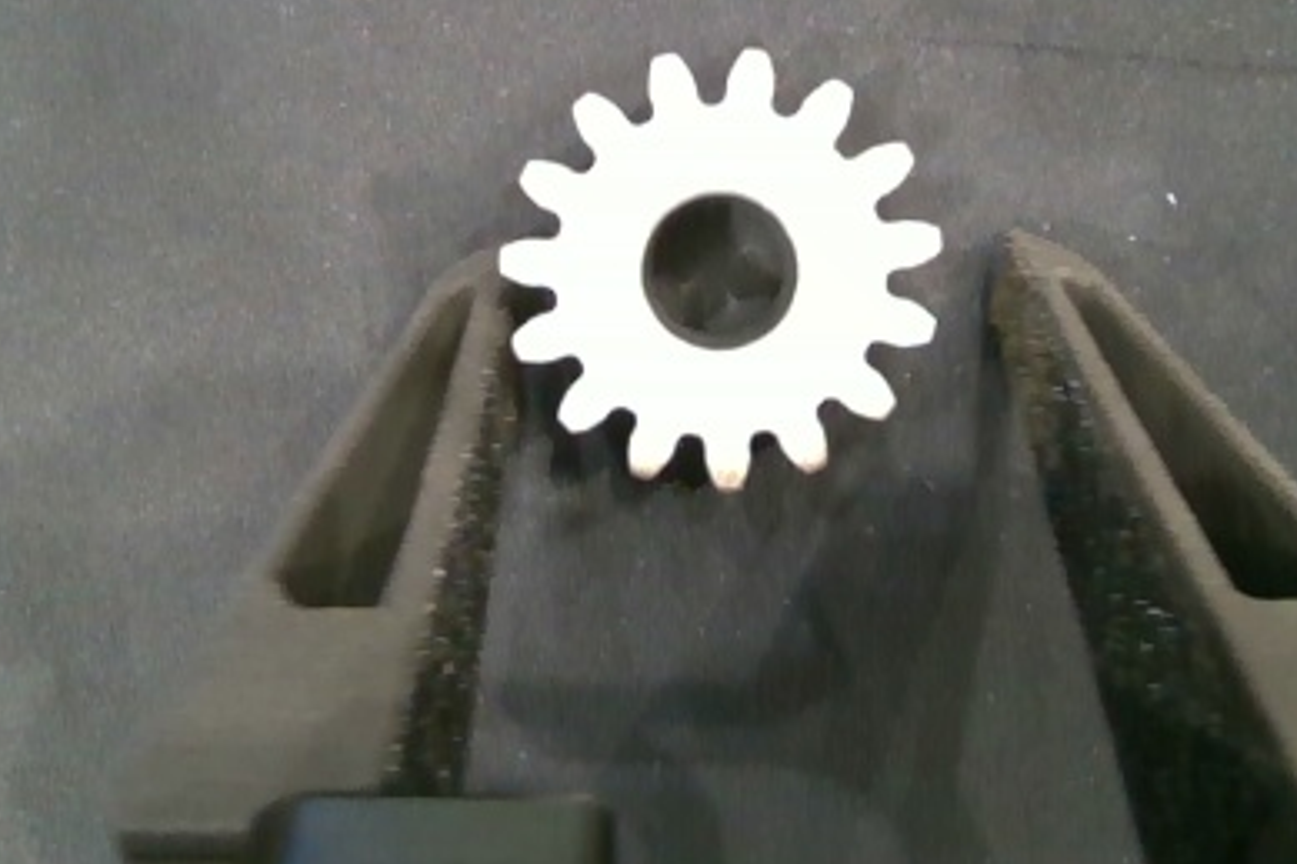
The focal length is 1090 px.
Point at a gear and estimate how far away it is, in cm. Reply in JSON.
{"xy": [718, 151], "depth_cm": 10.4}
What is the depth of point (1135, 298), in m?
0.126
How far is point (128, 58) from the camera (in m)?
0.130
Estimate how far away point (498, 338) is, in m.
0.103
